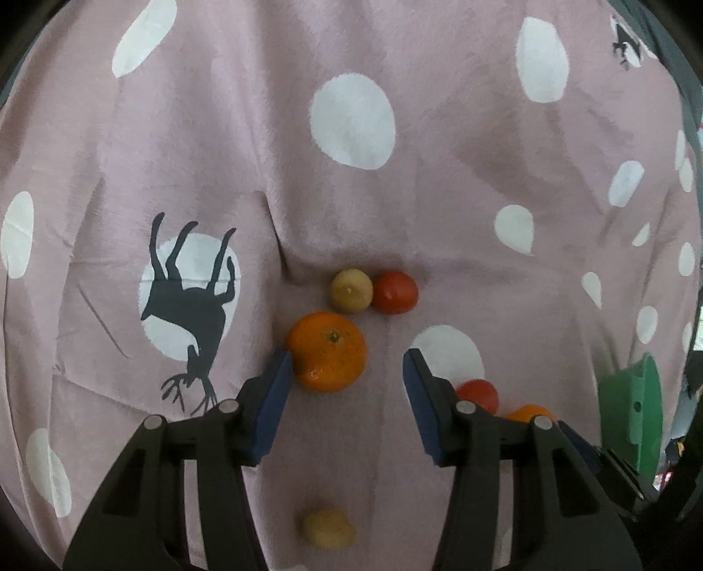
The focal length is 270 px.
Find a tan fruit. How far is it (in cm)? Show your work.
Location: (351, 290)
Endpoints: (328, 291), (373, 291)
Size in the image = 373 - 328 = 45 px
True size ≈ 2.5 cm
Depth = focal length · true size / size in the image = 270 · 2.5 / 45 = 15.0 cm
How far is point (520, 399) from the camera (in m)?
0.171
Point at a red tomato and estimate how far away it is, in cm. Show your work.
Location: (394, 291)
Endpoints: (395, 270), (395, 314)
Size in the image = 314 - 270 = 44 px
True size ≈ 2.7 cm
Depth = focal length · true size / size in the image = 270 · 2.7 / 44 = 16.6 cm
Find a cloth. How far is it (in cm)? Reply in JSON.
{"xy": [219, 131], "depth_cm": 11.5}
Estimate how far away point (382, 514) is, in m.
0.113
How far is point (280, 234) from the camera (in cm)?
12.9
